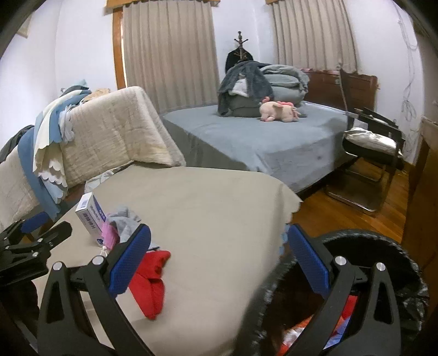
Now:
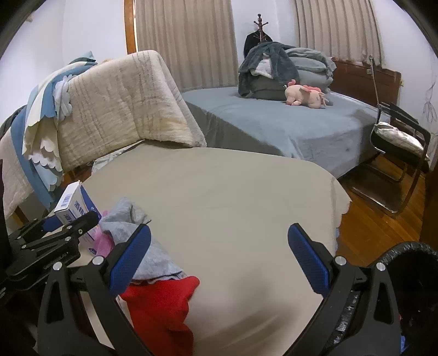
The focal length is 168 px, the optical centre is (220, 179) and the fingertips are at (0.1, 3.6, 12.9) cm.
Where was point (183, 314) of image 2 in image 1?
[158, 272]
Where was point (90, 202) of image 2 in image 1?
[99, 207]
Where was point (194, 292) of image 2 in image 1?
[167, 261]
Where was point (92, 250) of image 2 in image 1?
[99, 241]
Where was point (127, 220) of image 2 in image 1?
[125, 216]
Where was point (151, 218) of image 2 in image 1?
[141, 218]
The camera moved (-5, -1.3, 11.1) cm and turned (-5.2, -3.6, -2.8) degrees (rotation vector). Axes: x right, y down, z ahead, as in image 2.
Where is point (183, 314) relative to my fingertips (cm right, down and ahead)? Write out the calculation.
Same point in image 1: (158, 272)
Lens distortion: too large to triangulate
Estimated depth: about 11.6 cm
Right of the camera: about -3.4 cm
Down from the camera: about 12.6 cm
Offset = (right, down, depth) - fingertips = (-3.4, 12.6, 11.6) - (0.1, 3.6, 12.9) = (-3.5, 9.0, -1.3) cm
Would closing now pinch that exact spot? no
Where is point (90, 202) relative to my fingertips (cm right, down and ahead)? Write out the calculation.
Same point in image 1: (99, 207)
Lens distortion: too large to triangulate
Estimated depth: about 18.0 cm
Right of the camera: about -18.0 cm
Down from the camera: about 3.1 cm
Offset = (right, down, depth) - fingertips = (-18.0, 3.1, 18.0) - (0.1, 3.6, 12.9) = (-18.1, -0.5, 5.1) cm
Would closing now pinch that exact spot? no
